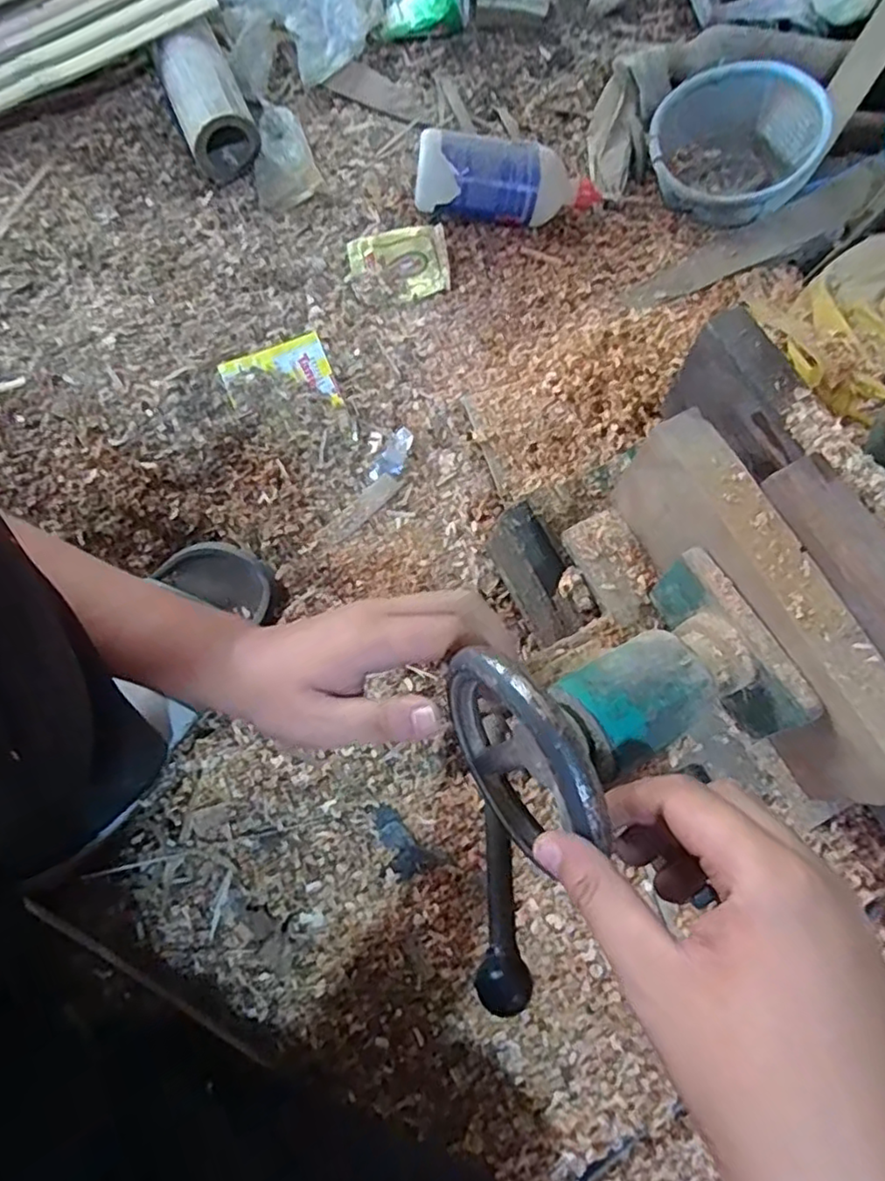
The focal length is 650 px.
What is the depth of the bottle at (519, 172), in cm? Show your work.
Opposite edges: (415, 177), (601, 196)
Actual size ≈ 19.0 cm
Size in pixels = √((601 - 415)² + (196 - 177)²) = 187 px
Depth = focal length · actual size / size in pixels = 650 · 19.0 / 187 = 66.0 cm
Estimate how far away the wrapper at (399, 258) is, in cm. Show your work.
Opposite edges: (348, 262), (448, 262)
Actual size ≈ 10.2 cm
Size in pixels = 448 - 348 = 100 px
Depth = focal length · actual size / size in pixels = 650 · 10.2 / 100 = 66.3 cm
